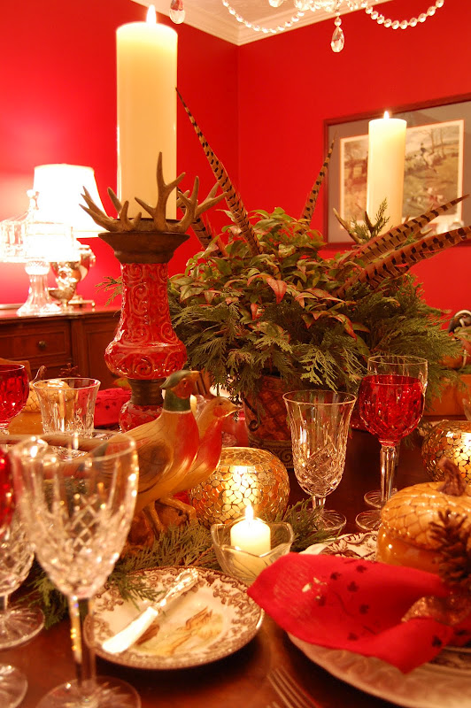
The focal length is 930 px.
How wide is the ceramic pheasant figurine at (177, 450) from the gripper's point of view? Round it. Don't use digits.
Ten centimetres.
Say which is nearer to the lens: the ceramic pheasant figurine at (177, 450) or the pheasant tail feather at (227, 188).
The ceramic pheasant figurine.
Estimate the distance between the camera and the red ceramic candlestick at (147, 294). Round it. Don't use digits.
One hundred eleven centimetres.
